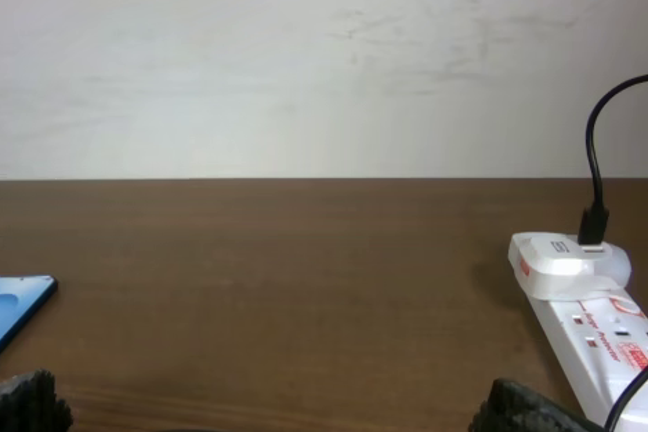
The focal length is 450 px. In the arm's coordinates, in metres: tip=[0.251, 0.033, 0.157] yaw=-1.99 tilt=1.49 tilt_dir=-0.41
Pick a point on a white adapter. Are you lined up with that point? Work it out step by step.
White adapter: at (604, 338)
Where the gripper would land if lowered vertically: below the image
Offset right in the image ≈ 0.207 m
Offset up in the image ≈ 0.159 m
Image right, in the arm's axes = (cos(yaw), sin(yaw)) = (cos(-1.99), sin(-1.99)) = (-0.407, -0.913)
Image up, in the arm's axes = (-sin(yaw), cos(yaw)) = (0.913, -0.407)
Move = offset right · image right + offset up · image up = 0.207 · (-0.407, -0.913) + 0.159 · (0.913, -0.407) = (0.061, -0.254) m
New position = tip + move = (0.251, 0.033) + (0.061, -0.254) = (0.312, -0.221) m
Distance to move = √(0.061² + (-0.254)²) = 0.261 m
Lined up (within 0.02 m)? 0.261 ≥ 0.02, so no
